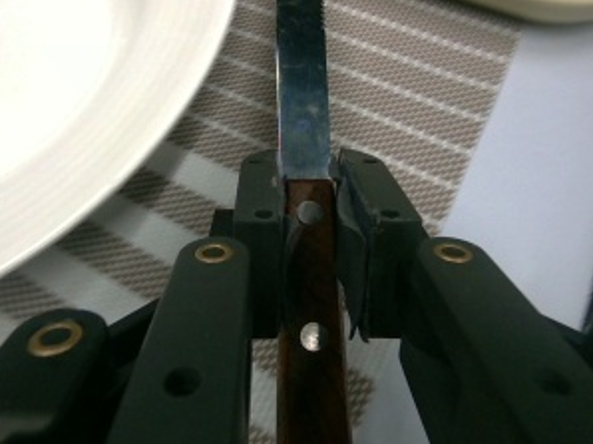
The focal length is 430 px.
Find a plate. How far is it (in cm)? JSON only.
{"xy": [36, 64], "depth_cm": 14.7}
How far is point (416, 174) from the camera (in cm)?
12.7
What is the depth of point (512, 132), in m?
0.131
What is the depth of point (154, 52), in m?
0.117
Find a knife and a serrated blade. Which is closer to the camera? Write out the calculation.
Knife: pixel (311, 345), depth ≈ 8.7 cm
Serrated blade: pixel (299, 52), depth ≈ 10.8 cm
Comparison: 8.7 < 10.8
Closer to the camera: knife
